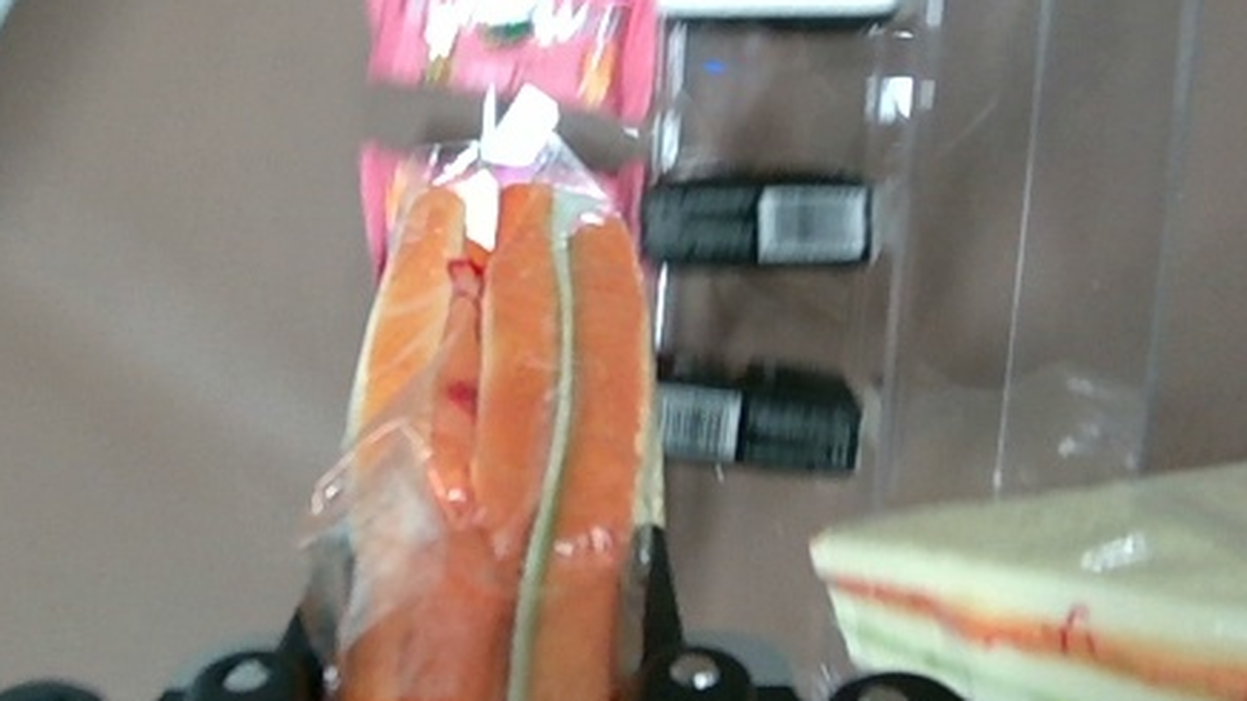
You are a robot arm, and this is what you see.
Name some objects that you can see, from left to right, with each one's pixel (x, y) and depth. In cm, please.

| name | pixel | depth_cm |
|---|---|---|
| pink snack package | [387, 175] | 45.4 |
| black snack bar | [796, 218] | 34.8 |
| black snack bar | [796, 419] | 35.7 |

